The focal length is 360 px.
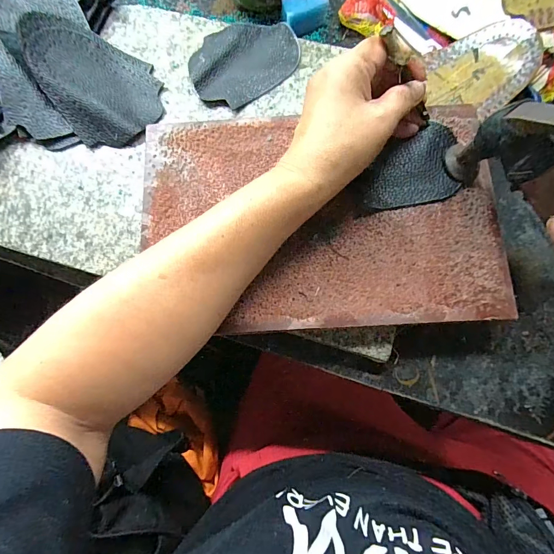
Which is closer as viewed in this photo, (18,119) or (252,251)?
(252,251)

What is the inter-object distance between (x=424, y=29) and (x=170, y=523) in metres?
0.576

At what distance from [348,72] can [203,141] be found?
13.1 centimetres

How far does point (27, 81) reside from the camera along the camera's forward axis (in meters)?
0.327

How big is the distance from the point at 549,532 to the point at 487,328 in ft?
0.631

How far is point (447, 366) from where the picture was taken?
29.0 centimetres

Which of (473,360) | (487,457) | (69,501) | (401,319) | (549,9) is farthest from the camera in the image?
(487,457)

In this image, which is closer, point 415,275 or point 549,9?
point 415,275

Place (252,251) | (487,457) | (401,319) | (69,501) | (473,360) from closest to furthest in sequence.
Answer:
(69,501), (252,251), (401,319), (473,360), (487,457)

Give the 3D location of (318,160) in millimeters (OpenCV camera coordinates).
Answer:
(26, -74, 228)

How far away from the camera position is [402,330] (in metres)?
0.297

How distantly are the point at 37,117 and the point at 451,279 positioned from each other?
38.4 centimetres

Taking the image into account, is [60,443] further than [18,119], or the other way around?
[18,119]

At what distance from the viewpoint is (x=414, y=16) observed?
35.6cm

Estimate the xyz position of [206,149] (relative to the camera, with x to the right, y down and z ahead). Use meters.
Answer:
(-0.059, -0.107, 0.301)

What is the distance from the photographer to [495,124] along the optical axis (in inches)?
8.91

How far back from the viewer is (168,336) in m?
0.217

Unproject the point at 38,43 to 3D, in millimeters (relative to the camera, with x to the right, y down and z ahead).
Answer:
(-208, -203, 312)

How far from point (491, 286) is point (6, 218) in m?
0.407

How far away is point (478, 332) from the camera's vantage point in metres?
0.294

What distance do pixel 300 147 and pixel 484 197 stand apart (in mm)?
156

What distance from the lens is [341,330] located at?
0.934 ft

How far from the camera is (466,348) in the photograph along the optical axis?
11.54 inches
